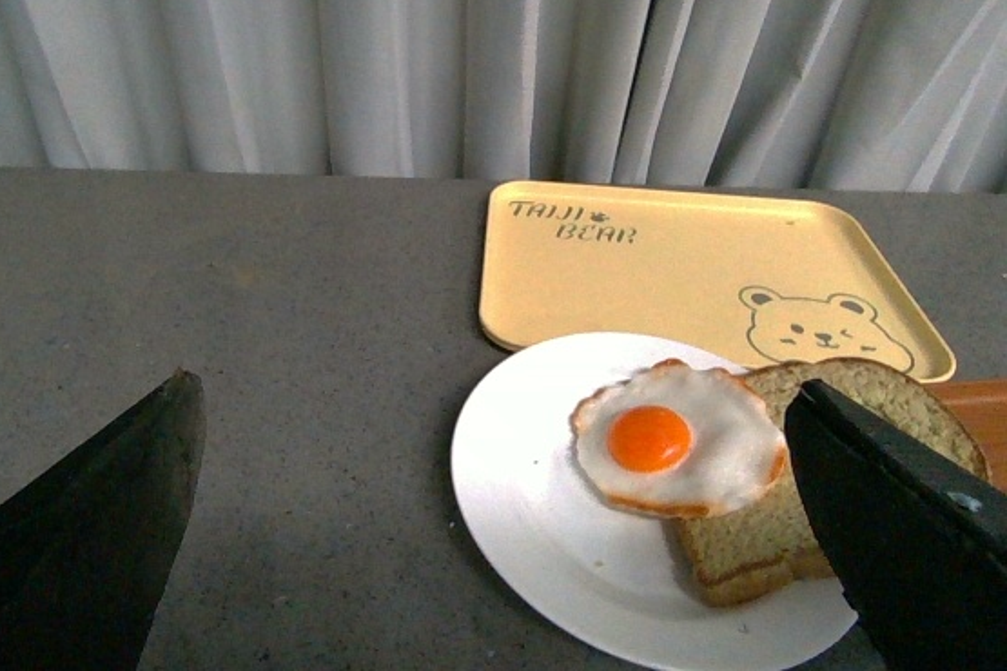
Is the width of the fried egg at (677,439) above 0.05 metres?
Yes.
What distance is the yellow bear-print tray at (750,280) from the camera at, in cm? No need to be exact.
It's about 55 centimetres away.
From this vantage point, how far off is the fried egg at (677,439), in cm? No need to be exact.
The fried egg at (677,439) sits about 36 centimetres away.
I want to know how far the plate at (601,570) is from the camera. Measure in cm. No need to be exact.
That's 34 centimetres.
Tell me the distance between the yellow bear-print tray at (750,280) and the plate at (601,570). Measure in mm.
They're about 300 millimetres apart.
